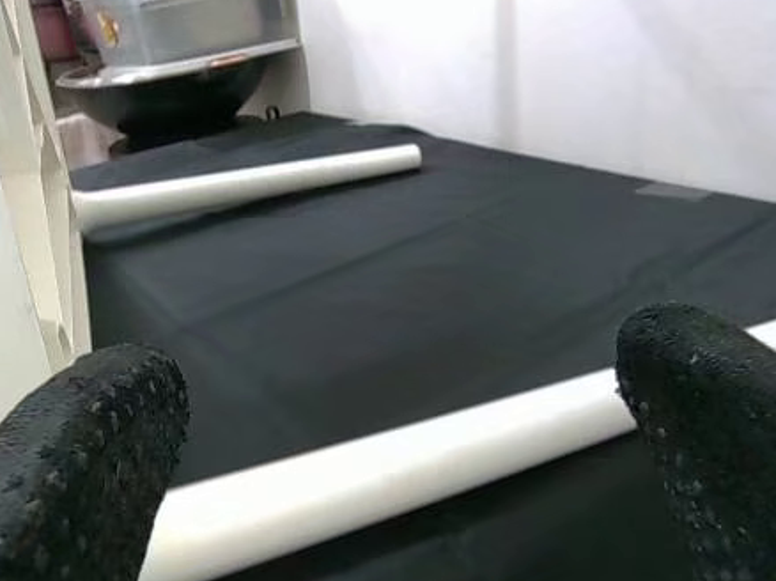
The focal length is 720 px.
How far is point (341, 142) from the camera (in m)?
0.895
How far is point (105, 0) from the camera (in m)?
1.130
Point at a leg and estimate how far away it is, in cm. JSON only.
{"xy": [404, 464], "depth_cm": 27.8}
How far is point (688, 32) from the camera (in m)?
0.616
